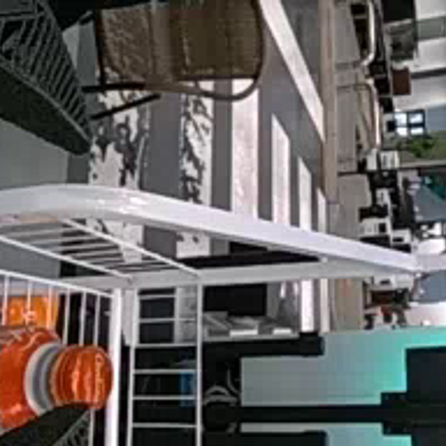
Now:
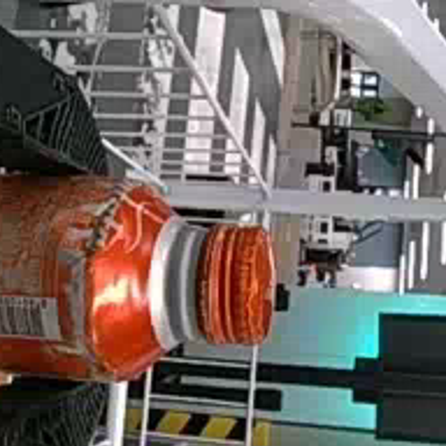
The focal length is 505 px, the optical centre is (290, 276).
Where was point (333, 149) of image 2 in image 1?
[384, 191]
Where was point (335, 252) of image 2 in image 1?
[401, 291]
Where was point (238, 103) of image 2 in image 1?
[280, 166]
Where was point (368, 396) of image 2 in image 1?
[397, 428]
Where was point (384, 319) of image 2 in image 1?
[409, 354]
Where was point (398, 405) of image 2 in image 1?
[425, 435]
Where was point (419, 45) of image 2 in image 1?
[164, 214]
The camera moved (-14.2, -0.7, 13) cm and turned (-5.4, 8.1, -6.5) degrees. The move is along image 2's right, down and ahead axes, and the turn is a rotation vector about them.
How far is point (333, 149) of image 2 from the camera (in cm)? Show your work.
In image 1: (384, 191)
Lens distortion: small
Corrected for the turn = (384, 191) rotated by (5.4, -8.1, 6.5) degrees = (324, 150)
Parallax in x = 324 − 333 = -9 px, too small to triangulate
Depth by eye ≈ 951.7 cm
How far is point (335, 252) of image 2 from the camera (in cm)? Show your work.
In image 1: (401, 291)
Lens distortion: small
Corrected for the turn = (401, 291) rotated by (5.4, -8.1, 6.5) degrees = (328, 252)
Parallax in x = 328 − 335 = -7 px, too small to triangulate
Depth by eye ≈ 983.8 cm
